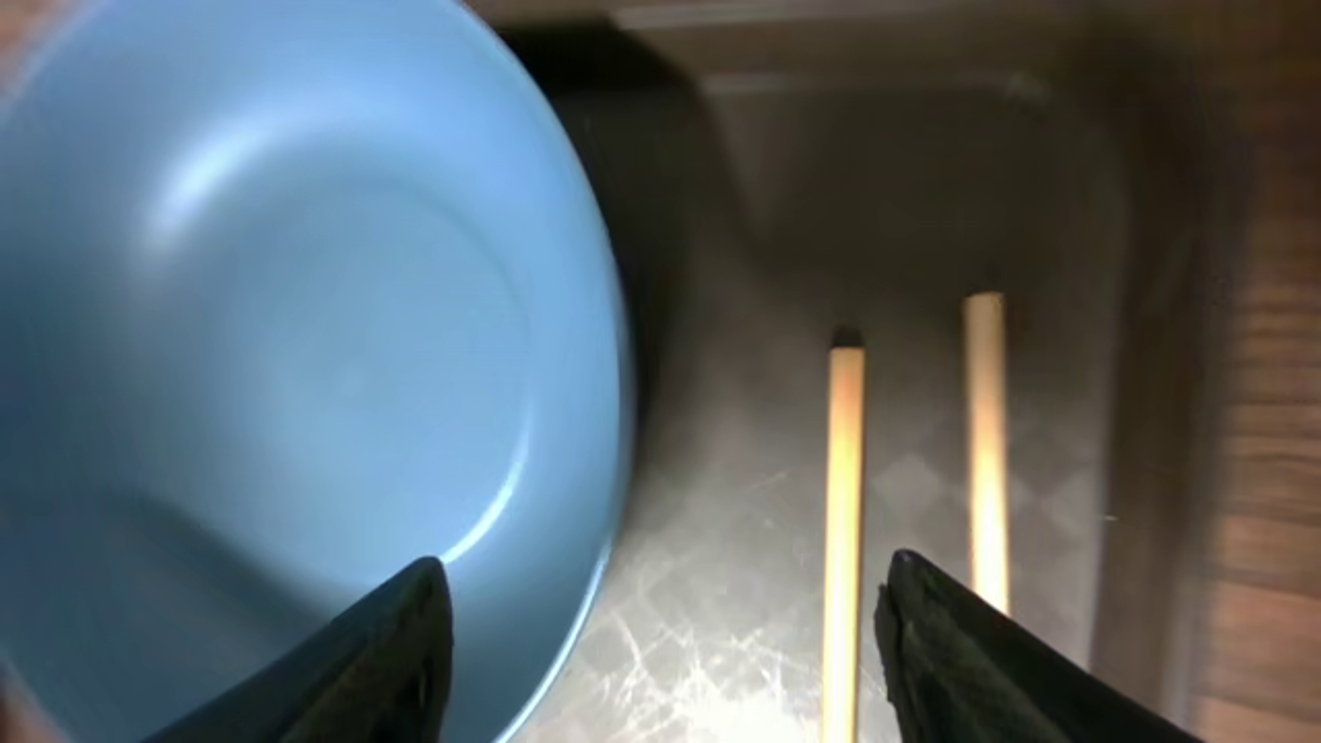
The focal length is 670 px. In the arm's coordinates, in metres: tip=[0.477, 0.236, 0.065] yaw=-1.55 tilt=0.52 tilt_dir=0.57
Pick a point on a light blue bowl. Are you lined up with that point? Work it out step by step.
Light blue bowl: at (314, 349)
Where the gripper would land: (737, 518)
Gap right in the image ≈ -0.121 m
Gap up in the image ≈ 0.041 m
Image right, in the arm's axes = (cos(yaw), sin(yaw)) = (cos(-1.55), sin(-1.55)) = (0.021, -1.000)
Image up, in the arm's axes = (-sin(yaw), cos(yaw)) = (1.000, 0.021)
Move = gap right × image right + gap up × image up = -0.121 × (0.021, -1.000) + 0.041 × (1.000, 0.021) = (0.038, 0.122) m
Goal = tip + move = (0.477, 0.236) + (0.038, 0.122) = (0.515, 0.358) m
Length of the move = √(0.038² + 0.122²) = 0.128 m
Lined up (within 0.02 m)? 0.128 ≥ 0.02, so no
